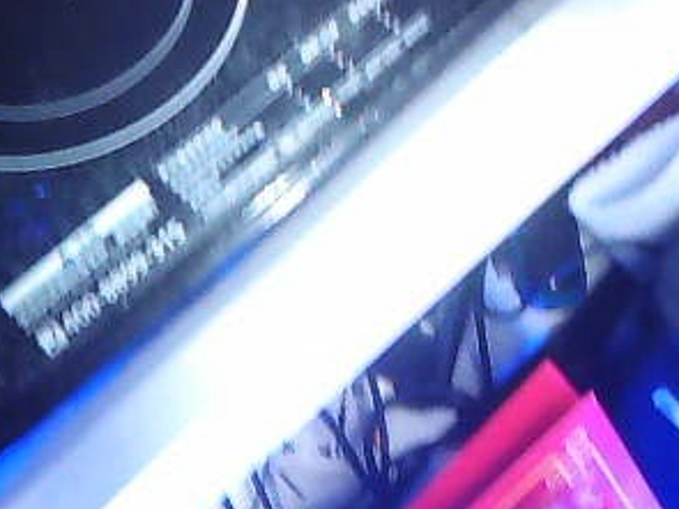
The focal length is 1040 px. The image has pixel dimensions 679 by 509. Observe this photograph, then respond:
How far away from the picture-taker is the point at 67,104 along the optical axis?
37.7 centimetres

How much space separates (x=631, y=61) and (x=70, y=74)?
0.227m

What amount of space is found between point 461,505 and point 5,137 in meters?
0.319

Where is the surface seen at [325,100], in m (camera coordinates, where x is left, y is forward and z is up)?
(0.005, 0.373, 0.056)

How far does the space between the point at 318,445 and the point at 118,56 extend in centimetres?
44.9

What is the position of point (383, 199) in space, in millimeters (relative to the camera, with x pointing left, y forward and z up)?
(-17, 400, 21)

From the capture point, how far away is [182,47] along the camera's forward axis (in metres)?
0.385

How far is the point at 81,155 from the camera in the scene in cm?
36.7

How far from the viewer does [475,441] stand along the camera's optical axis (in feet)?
1.893

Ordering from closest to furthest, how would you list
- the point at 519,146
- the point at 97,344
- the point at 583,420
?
the point at 97,344, the point at 519,146, the point at 583,420

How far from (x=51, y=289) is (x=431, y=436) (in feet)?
1.560

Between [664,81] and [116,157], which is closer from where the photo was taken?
[116,157]

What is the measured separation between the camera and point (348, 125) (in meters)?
0.370

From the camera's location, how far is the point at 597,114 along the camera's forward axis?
1.409 feet

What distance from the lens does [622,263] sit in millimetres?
706

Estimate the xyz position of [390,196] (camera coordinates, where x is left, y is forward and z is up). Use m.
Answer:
(-0.019, 0.400, 0.022)

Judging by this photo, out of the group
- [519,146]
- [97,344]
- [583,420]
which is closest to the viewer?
[97,344]

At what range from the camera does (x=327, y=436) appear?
0.770 metres

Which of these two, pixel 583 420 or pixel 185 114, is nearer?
pixel 185 114

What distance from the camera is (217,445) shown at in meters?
0.381

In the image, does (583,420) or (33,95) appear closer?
(33,95)

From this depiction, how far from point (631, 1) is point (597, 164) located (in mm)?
254
